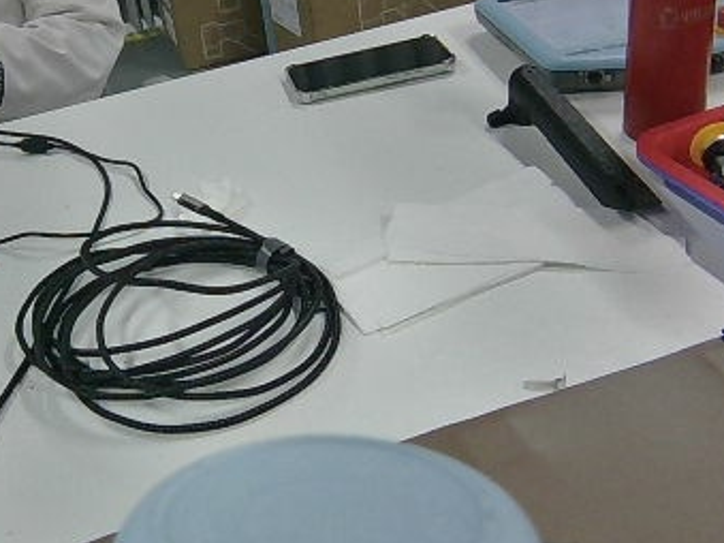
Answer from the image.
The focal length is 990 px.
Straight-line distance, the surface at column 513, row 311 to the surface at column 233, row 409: 20.0 centimeters.
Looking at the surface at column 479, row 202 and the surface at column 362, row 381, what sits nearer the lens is the surface at column 362, row 381.
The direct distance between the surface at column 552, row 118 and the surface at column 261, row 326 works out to 32.0 centimeters.
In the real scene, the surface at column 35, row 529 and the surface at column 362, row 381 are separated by 21.8 centimeters, point to point.
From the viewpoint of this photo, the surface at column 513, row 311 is 68.4 centimeters away.
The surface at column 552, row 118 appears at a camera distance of 83.5 centimeters.
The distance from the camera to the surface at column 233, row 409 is 62.6 centimeters.
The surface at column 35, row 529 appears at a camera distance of 55.7 centimeters.
